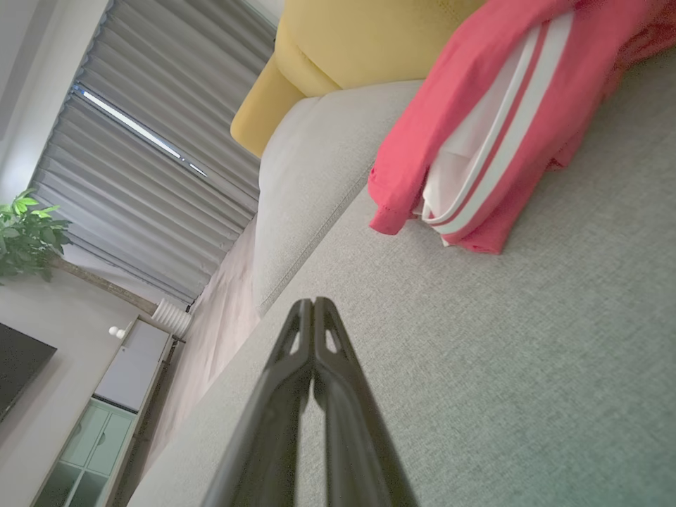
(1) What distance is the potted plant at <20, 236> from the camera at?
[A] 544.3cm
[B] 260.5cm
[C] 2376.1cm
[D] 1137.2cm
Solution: B
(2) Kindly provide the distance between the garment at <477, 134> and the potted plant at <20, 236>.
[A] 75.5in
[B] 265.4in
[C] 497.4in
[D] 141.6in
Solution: D
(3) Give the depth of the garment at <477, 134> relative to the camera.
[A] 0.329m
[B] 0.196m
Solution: B
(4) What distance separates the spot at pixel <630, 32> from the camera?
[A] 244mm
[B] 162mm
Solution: B
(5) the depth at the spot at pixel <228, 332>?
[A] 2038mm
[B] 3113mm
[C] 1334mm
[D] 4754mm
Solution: A
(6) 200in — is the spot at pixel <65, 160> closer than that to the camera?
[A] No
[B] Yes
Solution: B
